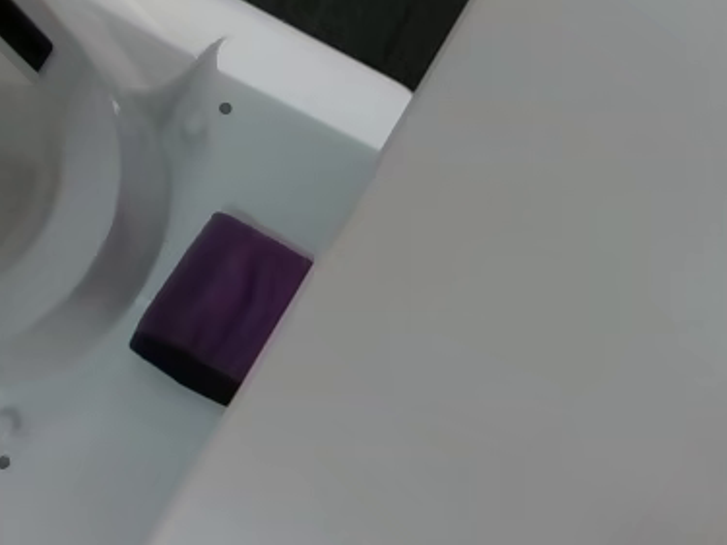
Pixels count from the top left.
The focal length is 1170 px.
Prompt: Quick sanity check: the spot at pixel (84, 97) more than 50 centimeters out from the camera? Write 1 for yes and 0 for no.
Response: 1

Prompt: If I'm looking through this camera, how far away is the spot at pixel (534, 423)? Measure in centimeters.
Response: 20.2 centimeters

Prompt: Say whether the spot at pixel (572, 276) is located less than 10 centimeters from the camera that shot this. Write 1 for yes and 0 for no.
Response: 0

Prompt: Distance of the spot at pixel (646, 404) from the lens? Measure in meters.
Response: 0.200 meters

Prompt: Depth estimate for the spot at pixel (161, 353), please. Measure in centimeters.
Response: 71.3 centimeters

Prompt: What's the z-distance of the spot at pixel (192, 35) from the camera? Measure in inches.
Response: 30.2 inches

